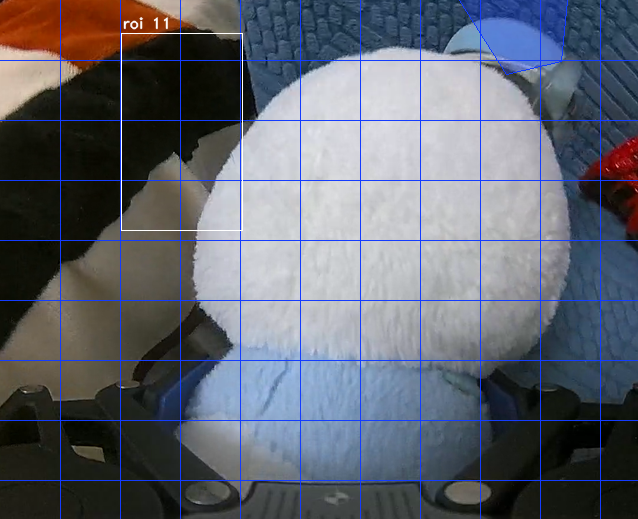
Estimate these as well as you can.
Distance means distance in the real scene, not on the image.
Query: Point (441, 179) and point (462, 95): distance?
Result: Best guess: 2.9 centimeters.
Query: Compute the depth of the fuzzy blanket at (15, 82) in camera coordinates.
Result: Roughly 19.0 centimeters from the viewpoint.
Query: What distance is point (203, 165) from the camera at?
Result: Somewhere near 30.7 centimeters.
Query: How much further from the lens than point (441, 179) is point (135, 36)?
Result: About 12.0 centimeters.
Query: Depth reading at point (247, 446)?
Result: It's 9.2 centimeters away.
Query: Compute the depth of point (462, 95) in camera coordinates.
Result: About 11.7 centimeters from the camera.
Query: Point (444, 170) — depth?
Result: Depth: 11.2 centimeters.
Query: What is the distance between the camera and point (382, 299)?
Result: Depth: 10.9 centimeters.
